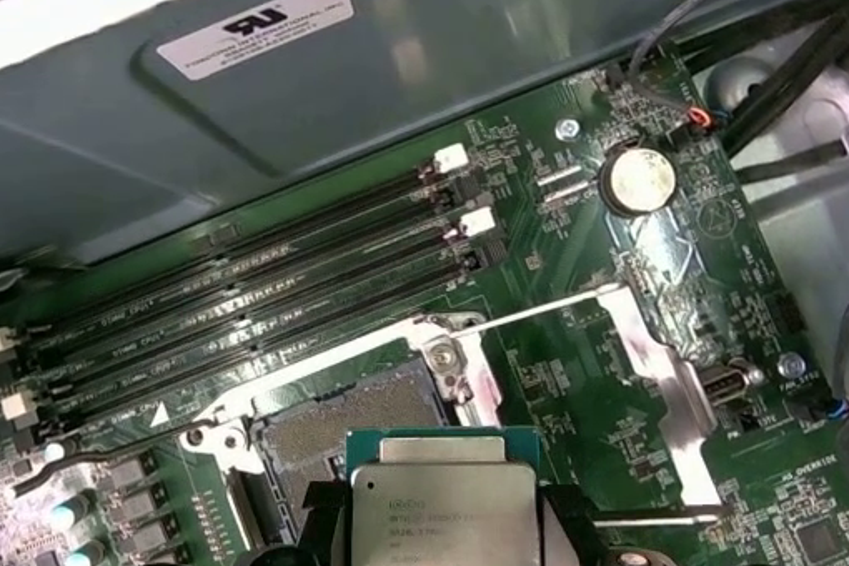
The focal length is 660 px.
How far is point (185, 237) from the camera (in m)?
0.213
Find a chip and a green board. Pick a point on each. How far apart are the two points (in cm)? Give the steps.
Chip: at (819, 541), depth ≈ 19.9 cm
Green board: at (698, 267), depth ≈ 20.7 cm
Offset in the image plane ≈ 9.1 cm
Depth offset = 20.7 - 19.9 = 0.8 cm
Distance = √(offset in the image plane² + depth offset²) = √(9.1² + 0.8²) = 9.1 cm
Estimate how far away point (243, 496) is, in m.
0.204
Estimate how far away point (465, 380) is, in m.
0.201
